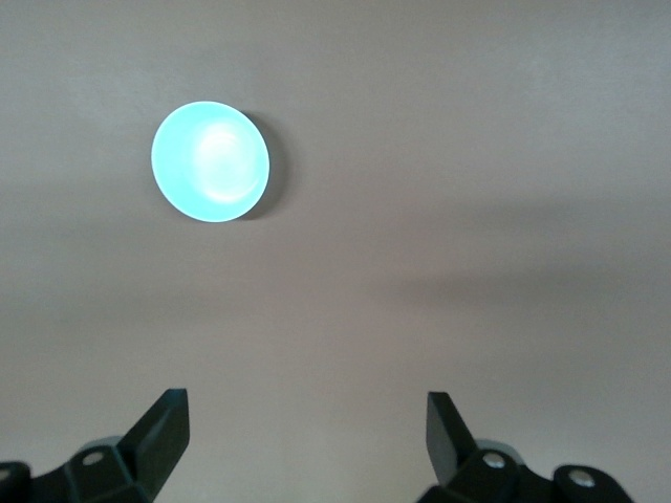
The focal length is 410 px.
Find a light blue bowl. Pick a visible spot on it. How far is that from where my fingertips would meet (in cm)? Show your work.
Where the fingertips would meet: at (311, 400), depth ≈ 16.4 cm
Light blue bowl: at (211, 165), depth ≈ 44.1 cm
Ahead = object depth - fingertip depth = 44.1 - 16.4 = 27.7 cm
Right of the fingertips ≈ -12.7 cm
Down from the fingertips ≈ -15.6 cm
Straight-line distance = √(ahead² + right² + down²) = √(27.7² + (-12.7)² + (-15.6)²) = 34.2 cm
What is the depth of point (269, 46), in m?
0.416
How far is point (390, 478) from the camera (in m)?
0.561
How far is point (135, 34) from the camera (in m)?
0.416
